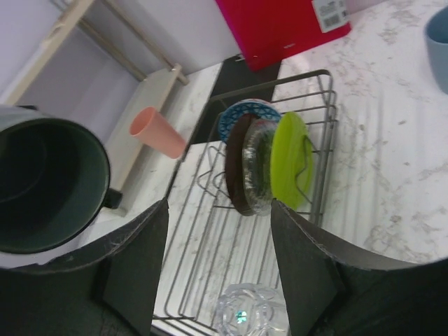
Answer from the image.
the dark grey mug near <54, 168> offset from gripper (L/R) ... left: 14.0 centimetres
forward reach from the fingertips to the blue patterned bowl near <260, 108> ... 28.3 centimetres
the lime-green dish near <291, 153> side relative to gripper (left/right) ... right
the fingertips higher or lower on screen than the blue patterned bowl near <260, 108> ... lower
